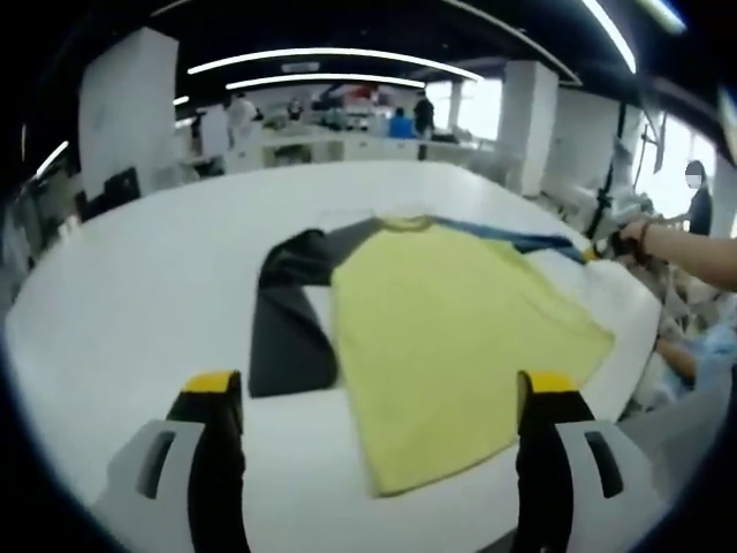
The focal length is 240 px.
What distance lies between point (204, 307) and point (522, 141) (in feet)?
15.67

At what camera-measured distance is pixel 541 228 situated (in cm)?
55.4

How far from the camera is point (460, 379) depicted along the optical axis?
20.8 centimetres

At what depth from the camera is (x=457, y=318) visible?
274 millimetres

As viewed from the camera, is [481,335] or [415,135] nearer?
[481,335]

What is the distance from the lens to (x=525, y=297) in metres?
0.31

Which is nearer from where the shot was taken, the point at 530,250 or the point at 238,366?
the point at 238,366

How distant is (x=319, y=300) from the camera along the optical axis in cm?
29.4

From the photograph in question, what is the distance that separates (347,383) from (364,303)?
10.4 cm

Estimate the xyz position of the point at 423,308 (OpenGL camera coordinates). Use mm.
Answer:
(54, -45, -286)

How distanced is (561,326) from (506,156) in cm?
306.3

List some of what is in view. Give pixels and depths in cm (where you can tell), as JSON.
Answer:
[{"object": "garment", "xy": [449, 334], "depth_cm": 25.4}, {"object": "white table", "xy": [138, 288]}]

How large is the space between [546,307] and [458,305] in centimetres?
14.6

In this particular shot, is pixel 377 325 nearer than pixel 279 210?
Yes

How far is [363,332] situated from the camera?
0.829 ft

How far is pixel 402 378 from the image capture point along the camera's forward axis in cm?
20.9

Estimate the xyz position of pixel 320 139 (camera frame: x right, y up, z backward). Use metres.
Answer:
(-0.563, 1.292, -2.137)

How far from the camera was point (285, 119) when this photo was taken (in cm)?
470.3
